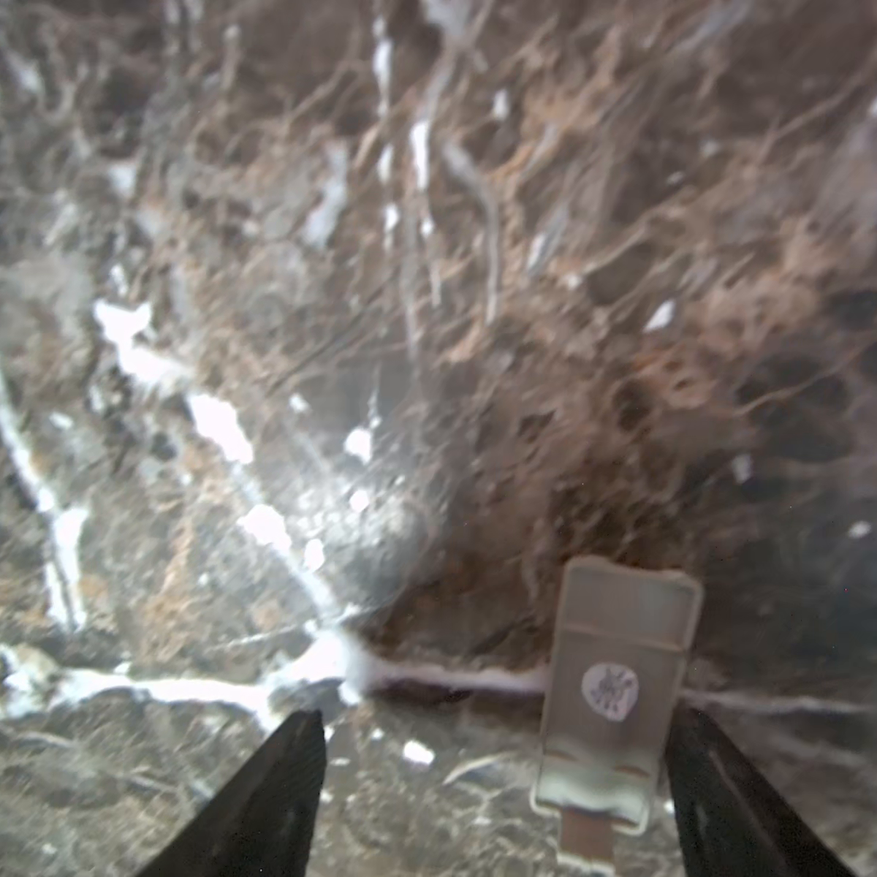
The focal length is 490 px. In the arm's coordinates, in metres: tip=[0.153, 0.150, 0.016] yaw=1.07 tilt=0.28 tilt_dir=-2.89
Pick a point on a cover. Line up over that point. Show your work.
Cover: at (617, 684)
Going straight down, the gripper lands at: (494, 704)
Offset right in the picture ≈ 0.024 m
Offset up in the picture ≈ 0.011 m
Picture right, in the arm's axes = (cos(yaw), sin(yaw)) = (cos(1.07), sin(1.07)) = (0.480, 0.877)
Picture up, in the arm's axes = (-sin(yaw), cos(yaw)) = (-0.877, 0.480)
Move = offset right × picture right + offset up × picture up = 0.024 × (0.480, 0.877) + 0.011 × (-0.877, 0.480) = (0.002, 0.026) m
Target = tip + move = (0.153, 0.150) + (0.002, 0.026) = (0.155, 0.176) m
Length of the move = √(0.002² + 0.026²) = 0.026 m
Already lined up (within 0.02 m)? 0.026 ≥ 0.02, so no
